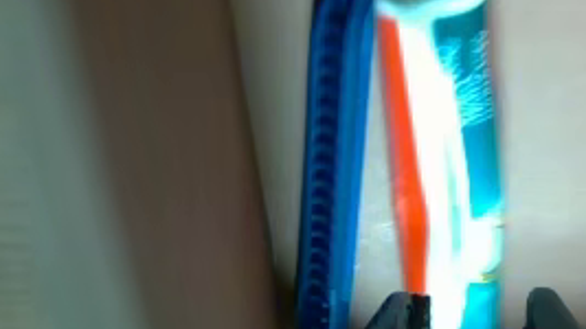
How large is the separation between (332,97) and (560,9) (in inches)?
2.06

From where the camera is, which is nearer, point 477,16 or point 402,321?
point 402,321

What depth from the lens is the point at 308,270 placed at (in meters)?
0.175

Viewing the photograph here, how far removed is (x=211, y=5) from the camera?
0.146m

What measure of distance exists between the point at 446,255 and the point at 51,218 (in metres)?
0.088

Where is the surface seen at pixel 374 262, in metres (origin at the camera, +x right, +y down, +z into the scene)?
(0.020, 0.024, 0.178)

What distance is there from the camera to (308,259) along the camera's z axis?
17.3 centimetres

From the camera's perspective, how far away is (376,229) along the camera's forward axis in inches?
6.83

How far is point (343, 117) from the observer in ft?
0.499

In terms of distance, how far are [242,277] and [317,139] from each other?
0.119 feet

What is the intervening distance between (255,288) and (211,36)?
0.061 metres

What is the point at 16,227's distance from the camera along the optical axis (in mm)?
177

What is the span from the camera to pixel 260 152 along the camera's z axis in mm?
165

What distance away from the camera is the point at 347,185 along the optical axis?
0.162 meters

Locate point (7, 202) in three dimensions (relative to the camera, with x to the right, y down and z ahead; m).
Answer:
(-0.060, 0.007, 0.174)

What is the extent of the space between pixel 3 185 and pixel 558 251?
0.424 feet

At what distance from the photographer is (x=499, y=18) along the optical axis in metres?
0.145

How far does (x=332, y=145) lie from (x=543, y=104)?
4.9 centimetres

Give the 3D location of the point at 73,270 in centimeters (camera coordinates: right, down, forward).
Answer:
(-4.9, 2.4, 18.3)
